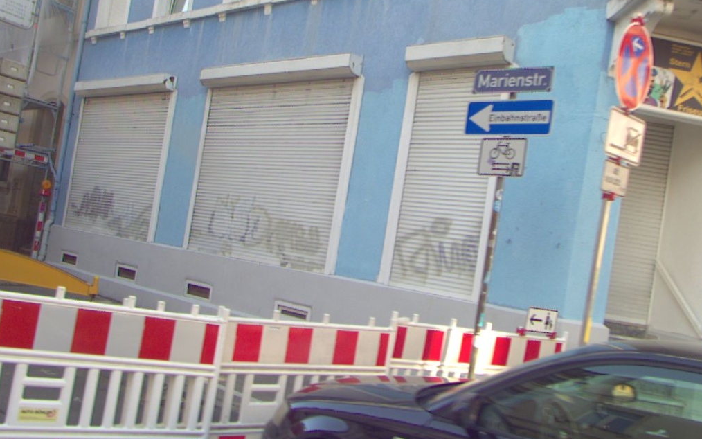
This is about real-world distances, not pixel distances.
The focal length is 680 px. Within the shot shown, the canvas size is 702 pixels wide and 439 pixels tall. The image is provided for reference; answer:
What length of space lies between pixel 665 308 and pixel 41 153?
1377cm

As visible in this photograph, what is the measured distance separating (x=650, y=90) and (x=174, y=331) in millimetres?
7245

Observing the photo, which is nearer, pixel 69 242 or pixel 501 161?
pixel 501 161

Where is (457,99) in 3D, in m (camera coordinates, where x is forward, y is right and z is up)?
(8.16, 1.26, 1.37)

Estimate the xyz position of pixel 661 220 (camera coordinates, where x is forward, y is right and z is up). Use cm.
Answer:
(826, 376, -1)

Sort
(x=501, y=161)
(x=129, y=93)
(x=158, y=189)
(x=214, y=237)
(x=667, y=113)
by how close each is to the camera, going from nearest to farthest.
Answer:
(x=501, y=161) → (x=667, y=113) → (x=214, y=237) → (x=158, y=189) → (x=129, y=93)

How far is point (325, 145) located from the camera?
9.51m

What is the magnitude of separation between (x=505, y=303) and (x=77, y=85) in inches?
412

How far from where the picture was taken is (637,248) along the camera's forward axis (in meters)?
8.23

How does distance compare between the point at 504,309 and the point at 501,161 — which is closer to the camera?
the point at 501,161

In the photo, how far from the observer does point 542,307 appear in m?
6.18

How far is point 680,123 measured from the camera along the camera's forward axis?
27.1 ft

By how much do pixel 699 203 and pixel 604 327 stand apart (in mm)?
1936

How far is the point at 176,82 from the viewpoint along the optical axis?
1216cm

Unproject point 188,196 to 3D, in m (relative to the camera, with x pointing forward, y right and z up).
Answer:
(11.48, -2.72, 0.36)

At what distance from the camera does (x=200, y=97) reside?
38.1 feet

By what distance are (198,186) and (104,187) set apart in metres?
3.03

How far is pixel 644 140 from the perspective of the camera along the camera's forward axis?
5126 mm

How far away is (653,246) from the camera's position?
8.23 metres

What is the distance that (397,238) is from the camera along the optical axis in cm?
844

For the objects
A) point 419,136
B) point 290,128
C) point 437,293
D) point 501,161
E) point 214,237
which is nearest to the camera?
point 501,161

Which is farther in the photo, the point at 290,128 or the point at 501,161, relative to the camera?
the point at 290,128

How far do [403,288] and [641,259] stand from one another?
2.89 m
